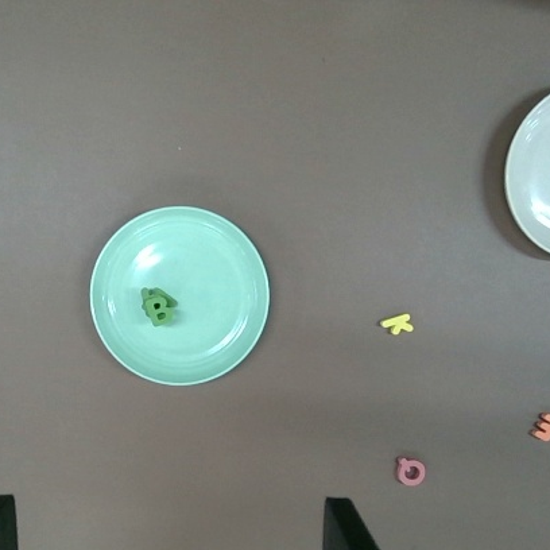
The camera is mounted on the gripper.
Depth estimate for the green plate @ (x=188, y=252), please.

~59.9 cm

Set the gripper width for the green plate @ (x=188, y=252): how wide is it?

~19.9 cm

